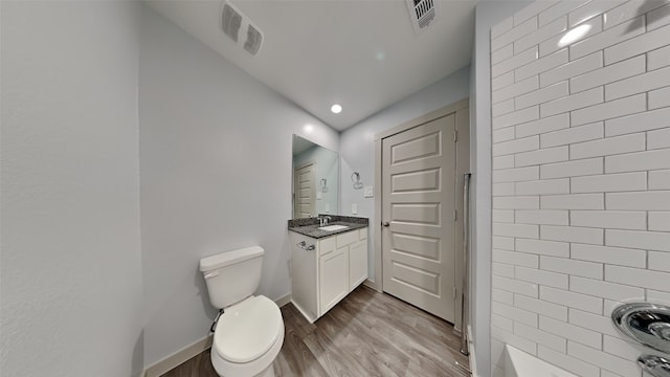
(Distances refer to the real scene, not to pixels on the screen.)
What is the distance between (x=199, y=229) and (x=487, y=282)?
1.85 metres

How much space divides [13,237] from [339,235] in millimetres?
1515

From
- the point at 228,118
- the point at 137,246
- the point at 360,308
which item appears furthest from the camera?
the point at 360,308

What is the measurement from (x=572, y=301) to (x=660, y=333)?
0.17m

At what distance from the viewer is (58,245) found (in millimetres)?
463

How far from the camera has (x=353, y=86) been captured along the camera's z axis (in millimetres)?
1598

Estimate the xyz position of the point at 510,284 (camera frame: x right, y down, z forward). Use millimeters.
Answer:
(897, 490, 861)

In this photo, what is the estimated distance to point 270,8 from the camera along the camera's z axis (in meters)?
0.99

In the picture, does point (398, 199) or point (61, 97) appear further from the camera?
point (398, 199)

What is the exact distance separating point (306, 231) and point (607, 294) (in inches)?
64.3

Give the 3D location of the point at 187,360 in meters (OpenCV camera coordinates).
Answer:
(-1.00, 1.17, 1.15)

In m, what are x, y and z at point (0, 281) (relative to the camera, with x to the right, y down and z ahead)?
(-0.64, 0.18, 0.32)

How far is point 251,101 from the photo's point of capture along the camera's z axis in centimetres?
149

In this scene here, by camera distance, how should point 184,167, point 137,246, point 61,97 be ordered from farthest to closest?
point 184,167 > point 137,246 > point 61,97

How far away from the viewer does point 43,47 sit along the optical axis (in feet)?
1.41

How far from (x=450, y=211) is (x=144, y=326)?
228 centimetres

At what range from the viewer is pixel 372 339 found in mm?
1312

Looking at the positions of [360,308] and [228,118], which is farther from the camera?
[360,308]

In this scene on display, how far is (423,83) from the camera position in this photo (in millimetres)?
1577

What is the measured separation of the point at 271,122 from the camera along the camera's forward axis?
5.36 ft

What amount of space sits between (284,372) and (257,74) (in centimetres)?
225

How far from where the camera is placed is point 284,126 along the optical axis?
5.71ft

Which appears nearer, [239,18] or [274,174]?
[239,18]
